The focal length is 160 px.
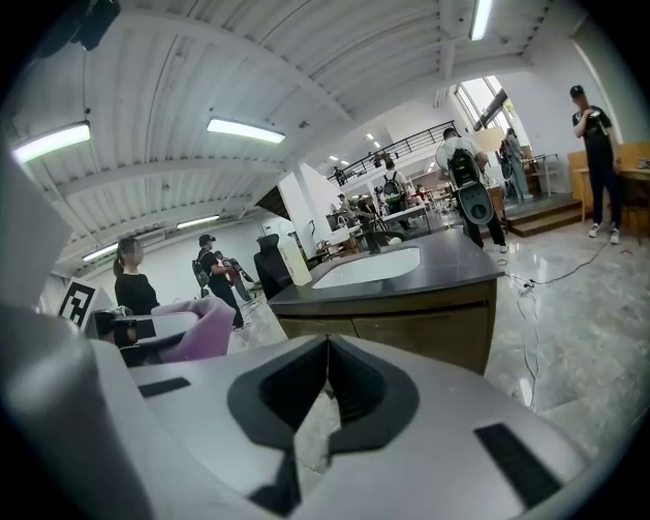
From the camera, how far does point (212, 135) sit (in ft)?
5.431

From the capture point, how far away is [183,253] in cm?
377.3

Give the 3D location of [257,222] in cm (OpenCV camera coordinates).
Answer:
(-257.7, -142.3, 563.7)

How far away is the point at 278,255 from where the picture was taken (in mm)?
1703

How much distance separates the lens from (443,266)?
0.359 metres

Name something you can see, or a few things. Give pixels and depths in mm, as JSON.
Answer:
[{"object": "dispenser", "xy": [295, 262], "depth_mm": 700}]

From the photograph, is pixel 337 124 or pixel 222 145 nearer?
pixel 222 145

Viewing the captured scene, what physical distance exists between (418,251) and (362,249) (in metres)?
2.575

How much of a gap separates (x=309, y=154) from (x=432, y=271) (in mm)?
3656

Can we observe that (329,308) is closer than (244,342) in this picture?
Yes

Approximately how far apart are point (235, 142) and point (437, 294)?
10.639ft

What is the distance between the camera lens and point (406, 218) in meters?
2.448

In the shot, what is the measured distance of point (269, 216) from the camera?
6023mm

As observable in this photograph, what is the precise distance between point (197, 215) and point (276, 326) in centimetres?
362.3

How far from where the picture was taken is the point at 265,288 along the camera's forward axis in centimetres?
152.7

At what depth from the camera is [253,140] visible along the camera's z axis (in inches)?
87.72

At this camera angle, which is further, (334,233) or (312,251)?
(312,251)

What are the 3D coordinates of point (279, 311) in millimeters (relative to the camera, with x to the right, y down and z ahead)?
(-200, 227, 655)
